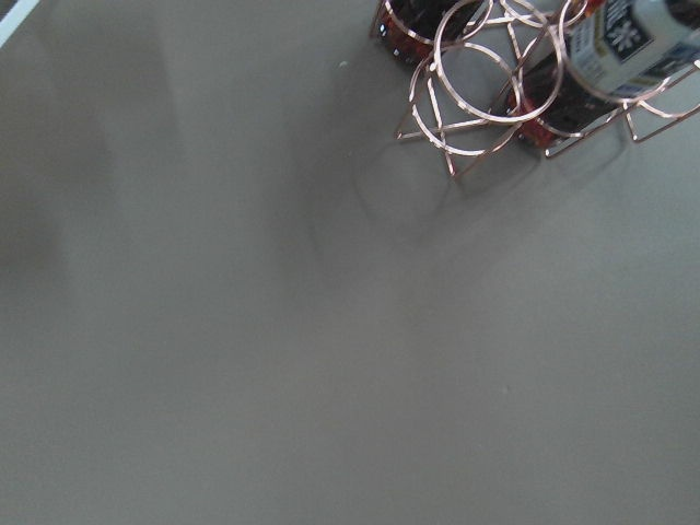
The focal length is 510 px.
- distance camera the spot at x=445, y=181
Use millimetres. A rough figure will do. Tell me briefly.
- Close to 419 mm.
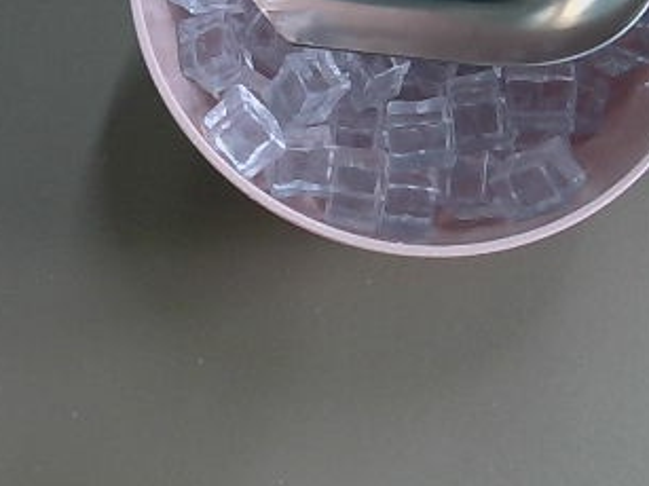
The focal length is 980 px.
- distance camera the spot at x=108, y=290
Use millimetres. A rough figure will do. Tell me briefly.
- Close to 395 mm.
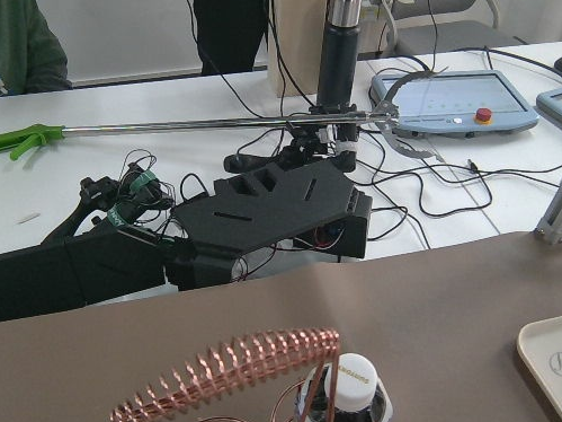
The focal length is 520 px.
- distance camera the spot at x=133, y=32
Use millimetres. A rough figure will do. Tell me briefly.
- Close to 2321 mm.
